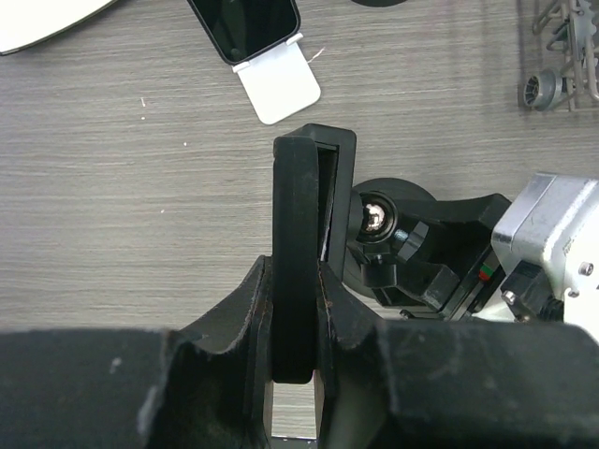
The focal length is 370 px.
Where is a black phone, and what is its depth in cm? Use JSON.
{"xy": [244, 28], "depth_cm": 29.7}
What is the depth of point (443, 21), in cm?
35.5
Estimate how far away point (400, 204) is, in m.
0.251
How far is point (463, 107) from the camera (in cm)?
34.7
